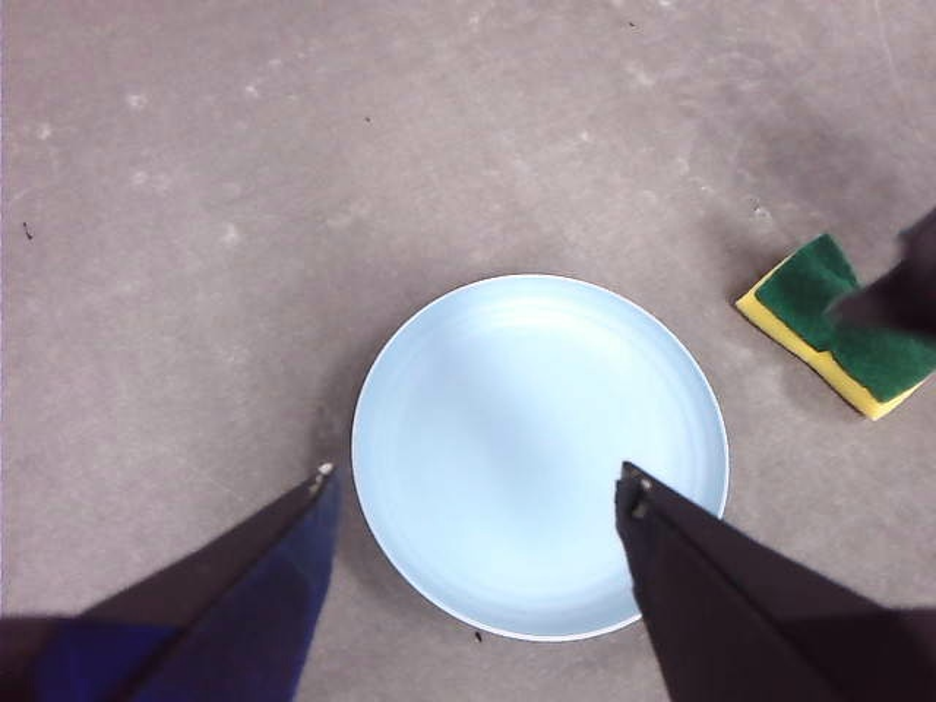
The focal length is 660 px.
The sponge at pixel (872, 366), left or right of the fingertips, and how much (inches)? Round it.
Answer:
Right: 9 in
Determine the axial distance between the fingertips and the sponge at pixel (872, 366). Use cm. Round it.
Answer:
24 cm
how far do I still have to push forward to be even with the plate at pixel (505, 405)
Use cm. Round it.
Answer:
24 cm
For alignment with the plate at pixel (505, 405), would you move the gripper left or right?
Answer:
Right
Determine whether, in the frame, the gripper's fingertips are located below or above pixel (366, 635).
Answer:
Above
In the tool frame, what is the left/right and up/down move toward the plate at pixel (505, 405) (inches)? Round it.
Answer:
Right: 1 in / down: 4 in
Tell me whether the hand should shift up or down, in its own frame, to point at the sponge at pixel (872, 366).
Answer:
Down
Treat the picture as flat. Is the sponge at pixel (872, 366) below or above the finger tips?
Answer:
Above
